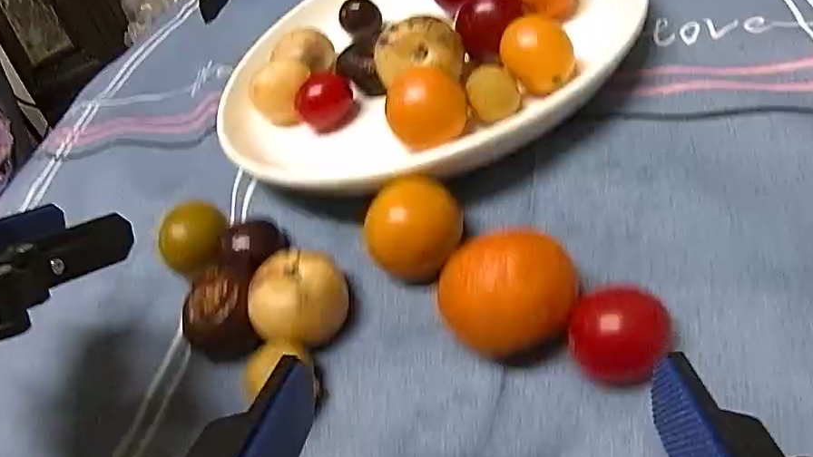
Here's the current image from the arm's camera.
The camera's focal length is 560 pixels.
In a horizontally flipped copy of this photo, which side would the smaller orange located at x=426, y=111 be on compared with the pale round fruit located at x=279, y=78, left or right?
left

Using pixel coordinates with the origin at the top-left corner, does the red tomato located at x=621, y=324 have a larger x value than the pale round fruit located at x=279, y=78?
yes

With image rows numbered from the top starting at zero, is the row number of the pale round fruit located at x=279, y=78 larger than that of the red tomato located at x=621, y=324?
no

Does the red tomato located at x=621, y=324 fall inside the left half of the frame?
no

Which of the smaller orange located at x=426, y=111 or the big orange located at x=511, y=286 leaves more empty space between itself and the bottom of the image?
the smaller orange

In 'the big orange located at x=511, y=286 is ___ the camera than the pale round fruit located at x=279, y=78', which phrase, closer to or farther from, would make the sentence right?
closer to

